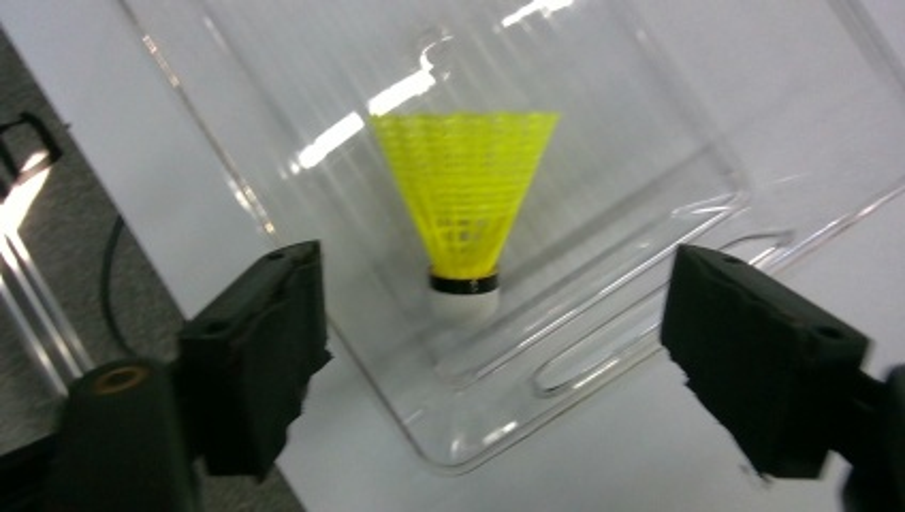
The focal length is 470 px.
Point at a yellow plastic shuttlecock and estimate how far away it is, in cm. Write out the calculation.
Location: (464, 156)
Endpoints: (465, 114), (465, 323)
Apparent size = 323 - 114 = 209 px
True size ~ 7.0 cm
Depth = focal length * true size / apparent size = 470 * 7.0 / 209 = 15.7 cm
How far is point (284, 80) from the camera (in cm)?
19.5
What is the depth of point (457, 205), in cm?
15.2
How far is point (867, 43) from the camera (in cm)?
18.9
